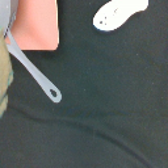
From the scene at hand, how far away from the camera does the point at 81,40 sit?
11.87 inches

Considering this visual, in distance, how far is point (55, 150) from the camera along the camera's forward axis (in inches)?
14.64

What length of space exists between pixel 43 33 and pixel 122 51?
15.1 centimetres

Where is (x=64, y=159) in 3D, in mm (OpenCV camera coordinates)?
(-45, 131, 381)

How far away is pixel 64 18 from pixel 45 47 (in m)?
0.05

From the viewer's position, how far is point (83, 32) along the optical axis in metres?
0.30

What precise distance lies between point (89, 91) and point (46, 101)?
0.09 metres

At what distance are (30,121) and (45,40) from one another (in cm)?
14.1

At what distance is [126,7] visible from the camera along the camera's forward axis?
0.29m

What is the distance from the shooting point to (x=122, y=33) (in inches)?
11.95

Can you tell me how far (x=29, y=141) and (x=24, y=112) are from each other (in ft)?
0.18

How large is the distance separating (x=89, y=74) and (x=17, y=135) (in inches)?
7.47

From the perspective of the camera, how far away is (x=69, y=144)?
37.0 cm

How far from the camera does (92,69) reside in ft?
1.05

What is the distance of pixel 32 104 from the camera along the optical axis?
0.33m

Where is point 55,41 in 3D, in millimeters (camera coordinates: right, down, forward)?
(-50, -59, 283)

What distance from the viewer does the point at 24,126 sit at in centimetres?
34.9

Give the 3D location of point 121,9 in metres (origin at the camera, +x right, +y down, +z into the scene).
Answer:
(0.067, -0.102, 0.289)
